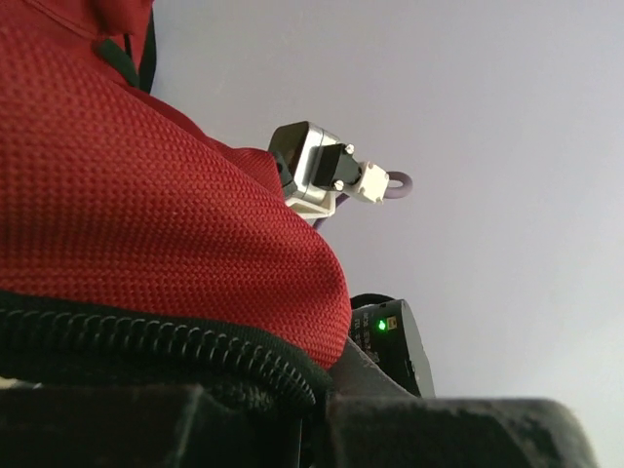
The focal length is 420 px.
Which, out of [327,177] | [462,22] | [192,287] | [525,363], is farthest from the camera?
[525,363]

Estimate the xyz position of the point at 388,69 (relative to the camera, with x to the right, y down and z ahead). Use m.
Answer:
(0.094, -0.202, 0.512)

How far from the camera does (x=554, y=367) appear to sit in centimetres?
65.2

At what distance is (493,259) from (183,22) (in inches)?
19.99

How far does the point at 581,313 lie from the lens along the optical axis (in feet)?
2.029

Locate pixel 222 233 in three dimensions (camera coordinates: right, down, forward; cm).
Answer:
(-1.8, 0.0, 8.4)

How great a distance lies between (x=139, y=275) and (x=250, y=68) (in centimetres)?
48.0

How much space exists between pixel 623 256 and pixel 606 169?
5.47 inches

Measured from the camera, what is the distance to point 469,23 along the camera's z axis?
0.495 m

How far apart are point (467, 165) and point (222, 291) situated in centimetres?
52.7

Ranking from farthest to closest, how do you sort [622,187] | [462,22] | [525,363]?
[525,363] → [622,187] → [462,22]

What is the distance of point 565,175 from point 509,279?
16.3cm

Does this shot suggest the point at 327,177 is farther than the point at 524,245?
No

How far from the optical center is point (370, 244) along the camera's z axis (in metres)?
0.588

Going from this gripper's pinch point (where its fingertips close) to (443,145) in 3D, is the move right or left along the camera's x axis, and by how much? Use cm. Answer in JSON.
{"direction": "right", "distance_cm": 17.2}

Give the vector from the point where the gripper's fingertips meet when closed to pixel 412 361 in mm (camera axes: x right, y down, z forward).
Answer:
(43, 30, 30)

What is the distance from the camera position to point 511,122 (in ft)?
1.747

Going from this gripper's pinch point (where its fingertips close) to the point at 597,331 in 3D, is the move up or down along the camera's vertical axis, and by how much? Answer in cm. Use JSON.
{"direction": "down", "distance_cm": 12.6}

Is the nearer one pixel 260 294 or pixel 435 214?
pixel 260 294

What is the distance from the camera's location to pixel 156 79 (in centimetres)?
51.5

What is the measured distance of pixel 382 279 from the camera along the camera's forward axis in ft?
1.984

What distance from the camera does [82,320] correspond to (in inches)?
2.46

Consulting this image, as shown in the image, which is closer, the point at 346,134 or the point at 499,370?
the point at 346,134

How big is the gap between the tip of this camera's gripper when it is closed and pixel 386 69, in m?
0.438

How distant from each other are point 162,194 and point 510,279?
0.618m

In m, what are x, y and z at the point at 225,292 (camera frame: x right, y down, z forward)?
(-0.017, 0.012, 0.087)

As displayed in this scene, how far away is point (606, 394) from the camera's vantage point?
67.1 centimetres
